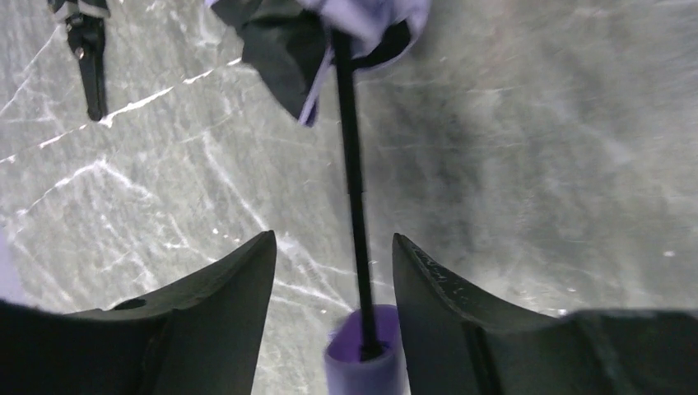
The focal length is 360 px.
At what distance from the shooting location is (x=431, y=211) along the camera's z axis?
0.171 metres

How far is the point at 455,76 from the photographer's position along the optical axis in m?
0.153

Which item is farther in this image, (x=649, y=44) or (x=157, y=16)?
(x=157, y=16)

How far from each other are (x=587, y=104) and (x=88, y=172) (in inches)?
14.45

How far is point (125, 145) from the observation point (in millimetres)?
277

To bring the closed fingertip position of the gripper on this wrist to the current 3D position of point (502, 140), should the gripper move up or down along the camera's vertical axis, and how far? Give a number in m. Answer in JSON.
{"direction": "up", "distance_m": 0.043}

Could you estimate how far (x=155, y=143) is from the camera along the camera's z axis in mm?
259

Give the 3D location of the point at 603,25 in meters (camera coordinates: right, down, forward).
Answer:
(0.092, -0.063, 0.126)

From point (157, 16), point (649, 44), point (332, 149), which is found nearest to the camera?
point (649, 44)

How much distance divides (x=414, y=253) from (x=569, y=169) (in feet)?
0.253

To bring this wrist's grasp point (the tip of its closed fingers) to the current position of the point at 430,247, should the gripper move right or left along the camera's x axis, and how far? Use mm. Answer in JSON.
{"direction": "right", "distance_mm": 47}

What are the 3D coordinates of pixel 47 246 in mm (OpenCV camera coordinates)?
(-328, 51, 383)

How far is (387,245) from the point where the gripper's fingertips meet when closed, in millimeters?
45

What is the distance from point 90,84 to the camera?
27.1 centimetres

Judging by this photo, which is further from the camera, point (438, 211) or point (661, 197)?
point (438, 211)

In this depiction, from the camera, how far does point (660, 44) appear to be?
12.0cm

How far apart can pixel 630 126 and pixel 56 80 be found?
40.6cm

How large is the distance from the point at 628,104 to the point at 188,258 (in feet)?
0.906

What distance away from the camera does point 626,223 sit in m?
0.135

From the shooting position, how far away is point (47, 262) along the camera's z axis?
0.391 m

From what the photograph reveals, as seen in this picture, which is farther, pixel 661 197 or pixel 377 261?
pixel 377 261

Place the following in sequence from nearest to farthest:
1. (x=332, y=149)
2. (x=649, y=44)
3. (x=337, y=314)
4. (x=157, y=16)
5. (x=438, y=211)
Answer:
(x=649, y=44) → (x=438, y=211) → (x=332, y=149) → (x=337, y=314) → (x=157, y=16)

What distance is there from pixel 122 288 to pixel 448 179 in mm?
314

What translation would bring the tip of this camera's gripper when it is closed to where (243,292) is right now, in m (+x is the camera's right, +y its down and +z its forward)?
(-0.022, 0.007, -0.055)

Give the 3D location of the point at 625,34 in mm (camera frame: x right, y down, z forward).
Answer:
(98, -59, 124)

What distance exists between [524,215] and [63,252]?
0.432 m

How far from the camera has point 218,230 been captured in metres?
0.246
